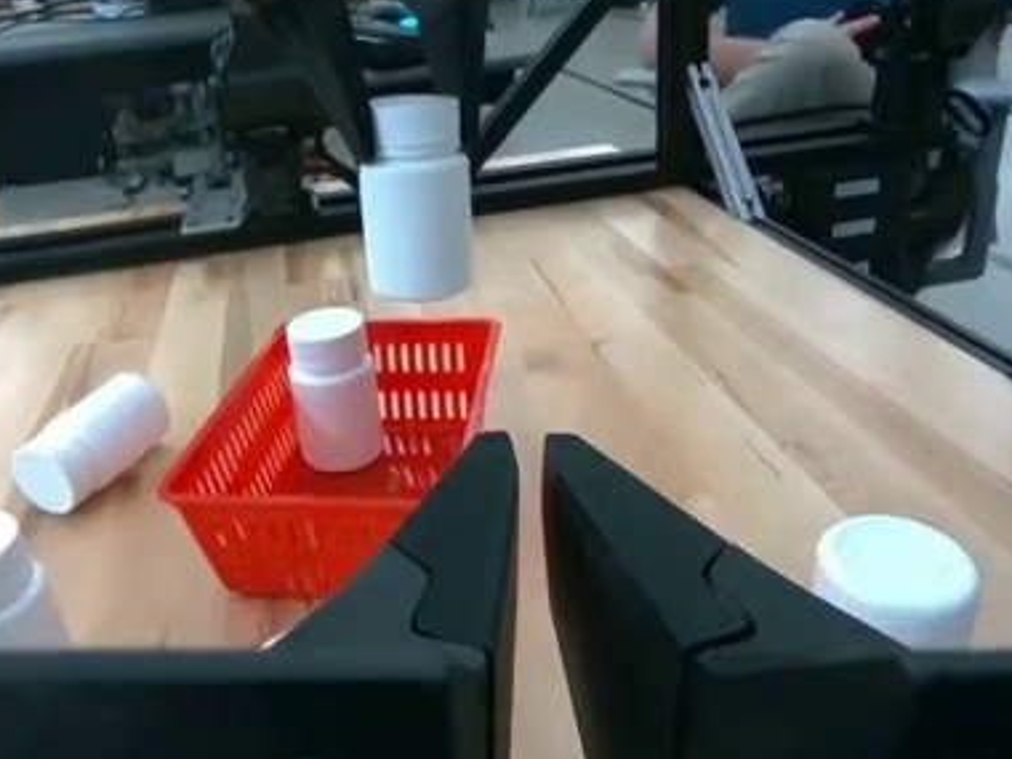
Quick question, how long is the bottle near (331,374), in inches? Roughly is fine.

3

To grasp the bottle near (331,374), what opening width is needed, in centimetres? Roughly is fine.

4

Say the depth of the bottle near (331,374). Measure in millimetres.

394

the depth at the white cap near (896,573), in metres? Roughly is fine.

0.23

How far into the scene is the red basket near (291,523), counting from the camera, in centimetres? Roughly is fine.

32

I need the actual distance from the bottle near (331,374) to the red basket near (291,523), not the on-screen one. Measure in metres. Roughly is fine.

0.09

